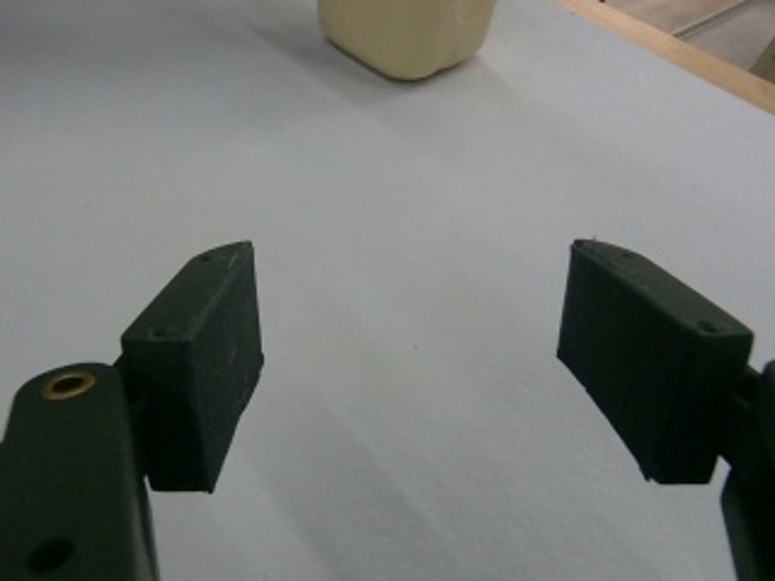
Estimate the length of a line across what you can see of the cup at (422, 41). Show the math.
Physical size ≈ 9.0 cm
Endpoints: (328, 41), (483, 41)
Apparent size = 483 − 328 = 155 px
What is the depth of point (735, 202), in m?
0.268
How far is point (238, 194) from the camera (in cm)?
22.6
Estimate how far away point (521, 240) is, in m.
0.230
